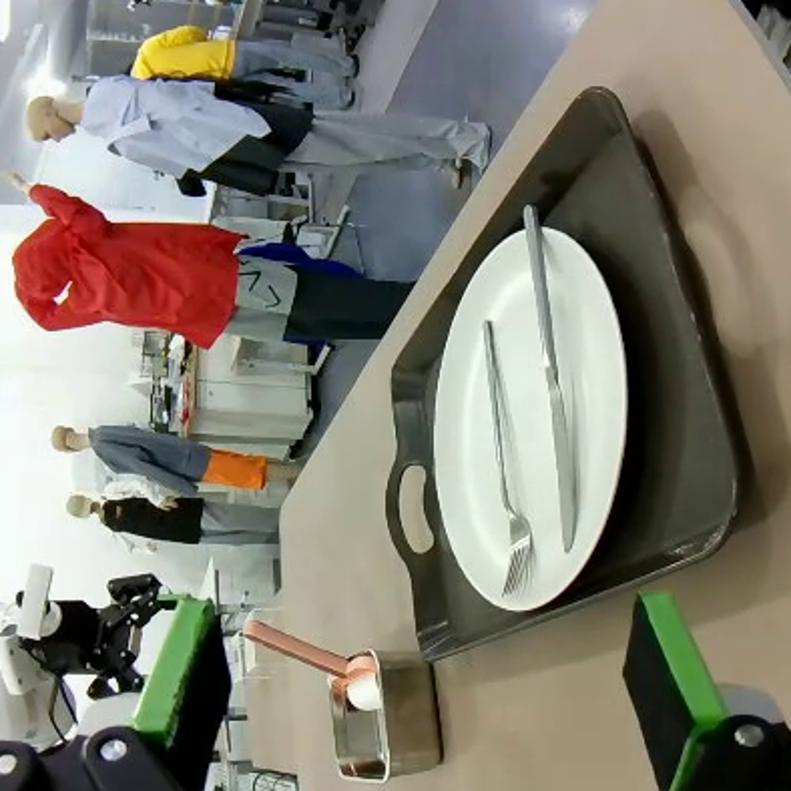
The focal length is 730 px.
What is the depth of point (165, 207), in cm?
458.6
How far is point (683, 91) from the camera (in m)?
0.38
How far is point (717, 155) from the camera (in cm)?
35.5
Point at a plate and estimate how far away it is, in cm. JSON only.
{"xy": [599, 390], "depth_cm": 41.6}
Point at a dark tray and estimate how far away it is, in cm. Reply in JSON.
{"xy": [679, 420], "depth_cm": 37.2}
